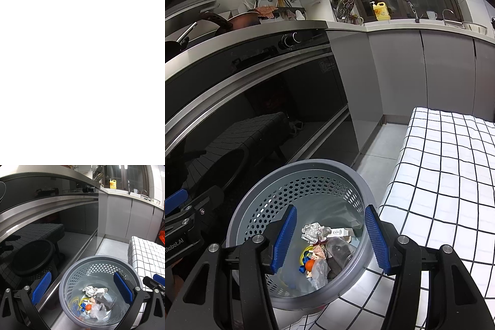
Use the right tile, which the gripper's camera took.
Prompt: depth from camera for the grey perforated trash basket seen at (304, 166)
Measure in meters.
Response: Somewhere near 0.311 meters.

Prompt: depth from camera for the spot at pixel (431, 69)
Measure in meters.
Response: Somewhere near 0.682 meters.

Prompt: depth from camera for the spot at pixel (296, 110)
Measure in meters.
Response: Somewhere near 0.448 meters.

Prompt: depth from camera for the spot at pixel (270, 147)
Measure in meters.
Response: Somewhere near 0.399 meters.

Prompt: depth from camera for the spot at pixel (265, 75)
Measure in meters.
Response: Somewhere near 0.334 meters.

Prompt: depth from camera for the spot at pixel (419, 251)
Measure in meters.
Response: Somewhere near 0.060 meters.

